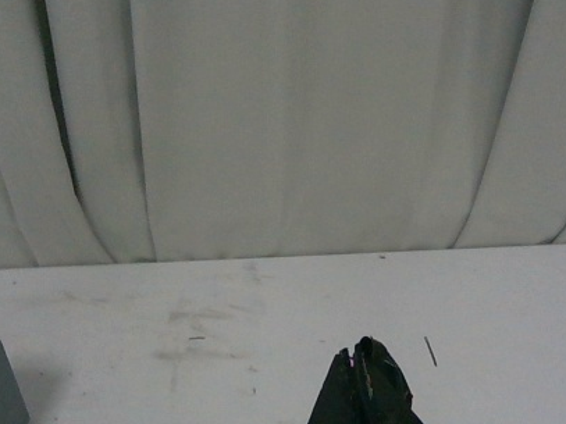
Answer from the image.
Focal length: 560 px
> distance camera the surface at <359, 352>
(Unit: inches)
3.8in
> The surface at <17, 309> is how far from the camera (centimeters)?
54.8cm
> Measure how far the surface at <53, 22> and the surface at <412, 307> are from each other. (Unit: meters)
0.406m
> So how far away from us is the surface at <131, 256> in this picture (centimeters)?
61.3cm
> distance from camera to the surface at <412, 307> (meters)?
0.535m
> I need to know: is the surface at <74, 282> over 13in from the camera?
yes
